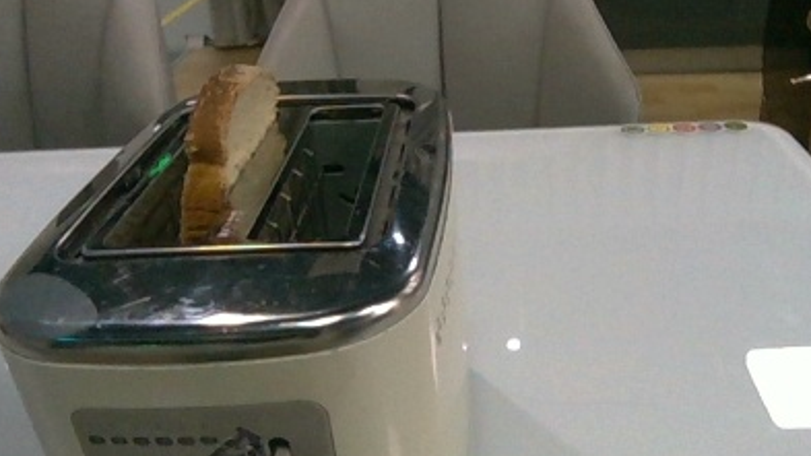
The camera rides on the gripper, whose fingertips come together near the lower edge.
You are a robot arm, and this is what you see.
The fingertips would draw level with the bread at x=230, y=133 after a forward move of 9.2 inches.
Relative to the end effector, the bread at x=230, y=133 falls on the left.
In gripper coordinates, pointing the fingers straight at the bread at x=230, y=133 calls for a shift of 4.6 inches to the left and 2.0 inches down.
